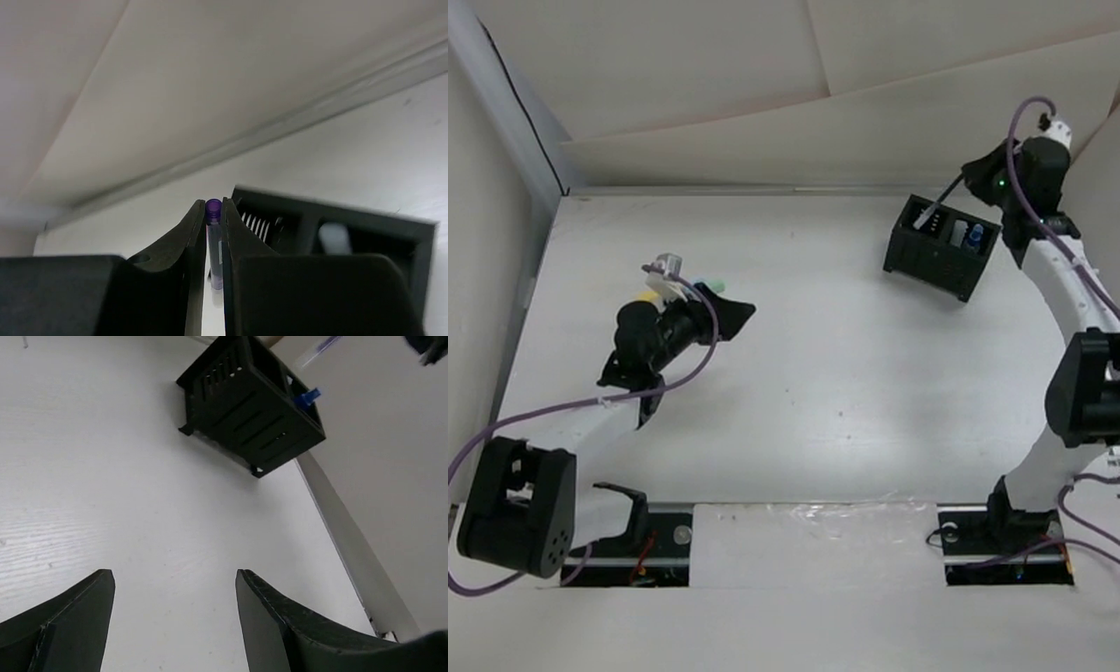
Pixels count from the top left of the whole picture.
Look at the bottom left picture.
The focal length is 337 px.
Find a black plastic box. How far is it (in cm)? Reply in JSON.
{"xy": [240, 414], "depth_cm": 45.8}
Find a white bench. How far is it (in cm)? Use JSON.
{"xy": [40, 457], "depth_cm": 31.1}
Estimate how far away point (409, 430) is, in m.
0.68
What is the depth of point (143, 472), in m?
0.40
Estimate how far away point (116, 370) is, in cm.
43.4
